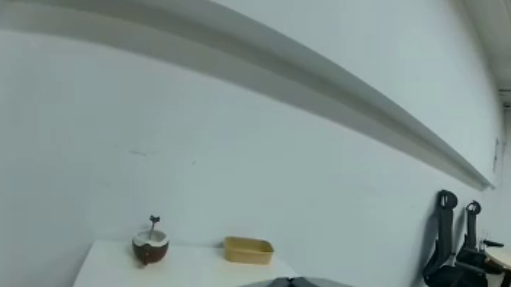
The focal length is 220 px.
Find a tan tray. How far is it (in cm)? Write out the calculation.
Pixel: (240, 250)
Opposite edges: (224, 248), (272, 253)
Apparent size = √((272 - 224)² + (253 - 248)²) = 48 px
Physical size ≈ 15.6 cm
Depth = focal length · physical size / apparent size = 220 · 15.6 / 48 = 71.5 cm
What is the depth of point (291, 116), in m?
0.837
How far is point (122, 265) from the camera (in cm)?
46.6
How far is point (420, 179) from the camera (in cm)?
148.1
